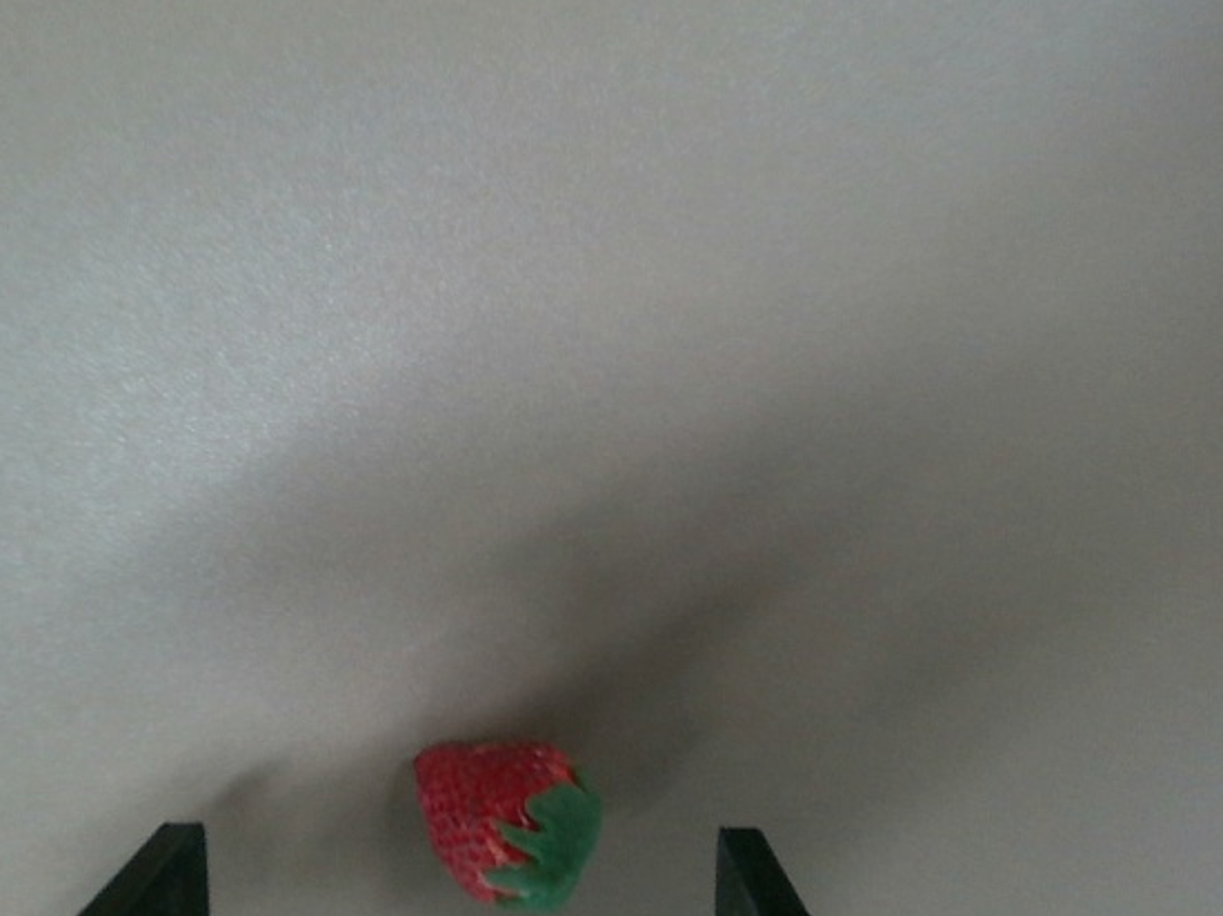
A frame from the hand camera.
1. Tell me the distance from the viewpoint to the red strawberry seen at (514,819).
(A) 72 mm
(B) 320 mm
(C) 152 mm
(C) 152 mm
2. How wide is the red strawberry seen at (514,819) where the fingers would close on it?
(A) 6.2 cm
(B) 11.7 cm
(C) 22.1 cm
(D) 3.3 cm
(D) 3.3 cm
